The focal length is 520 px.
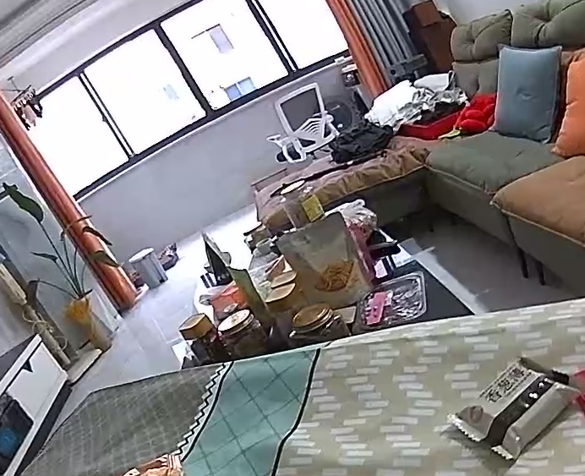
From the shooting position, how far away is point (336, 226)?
47.21 inches

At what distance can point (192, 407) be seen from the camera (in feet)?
1.29

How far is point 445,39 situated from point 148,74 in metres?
2.91

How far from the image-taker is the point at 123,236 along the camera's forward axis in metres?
4.90

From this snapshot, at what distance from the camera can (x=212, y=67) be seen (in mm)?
4868

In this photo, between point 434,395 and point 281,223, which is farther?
point 281,223

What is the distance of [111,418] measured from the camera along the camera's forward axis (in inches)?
17.68

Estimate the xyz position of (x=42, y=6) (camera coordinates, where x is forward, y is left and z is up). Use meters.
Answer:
(3.092, 1.615, 1.746)

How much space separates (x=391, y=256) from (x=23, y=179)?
290.8cm

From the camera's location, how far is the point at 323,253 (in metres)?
1.19

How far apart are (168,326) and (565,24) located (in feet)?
8.62

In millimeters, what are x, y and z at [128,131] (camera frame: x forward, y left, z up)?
(4943, 1572, 1123)

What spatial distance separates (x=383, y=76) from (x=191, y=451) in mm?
3567

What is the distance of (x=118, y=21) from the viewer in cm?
447.8

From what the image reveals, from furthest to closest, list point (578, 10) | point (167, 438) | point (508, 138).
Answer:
point (508, 138)
point (578, 10)
point (167, 438)

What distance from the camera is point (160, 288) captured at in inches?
152.45

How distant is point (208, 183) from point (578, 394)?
188.32 inches

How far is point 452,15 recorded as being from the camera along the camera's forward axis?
3.11 m

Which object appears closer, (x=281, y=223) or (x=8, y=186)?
(x=281, y=223)

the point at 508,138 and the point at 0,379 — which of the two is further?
the point at 0,379

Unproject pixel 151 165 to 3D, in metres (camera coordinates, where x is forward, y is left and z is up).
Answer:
(4.861, 1.313, 0.739)

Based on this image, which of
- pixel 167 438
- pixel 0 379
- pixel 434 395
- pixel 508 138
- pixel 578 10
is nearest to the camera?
pixel 434 395

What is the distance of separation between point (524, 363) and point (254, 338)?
921 millimetres
